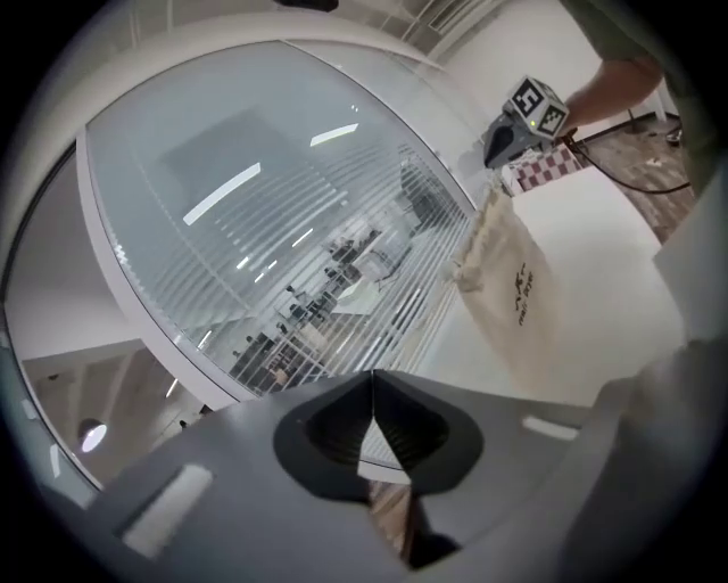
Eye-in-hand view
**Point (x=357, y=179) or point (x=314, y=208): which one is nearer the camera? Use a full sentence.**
When point (x=357, y=179) and point (x=314, y=208) are compared by distance to the camera, the closer is point (x=314, y=208).

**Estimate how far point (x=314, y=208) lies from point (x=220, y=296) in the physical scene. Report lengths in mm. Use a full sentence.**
The 3D distance between point (x=220, y=296) and point (x=314, y=208) comes to 300 millimetres.

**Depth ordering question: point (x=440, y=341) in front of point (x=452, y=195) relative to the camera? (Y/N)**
Y

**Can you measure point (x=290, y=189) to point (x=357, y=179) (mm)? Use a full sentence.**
A string stretched from point (x=290, y=189) to point (x=357, y=179) would measure 206 millimetres.

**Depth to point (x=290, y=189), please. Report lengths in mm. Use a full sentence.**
Judging by eye, point (x=290, y=189) is 379 millimetres from the camera.

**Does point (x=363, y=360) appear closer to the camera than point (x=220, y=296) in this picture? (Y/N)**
N

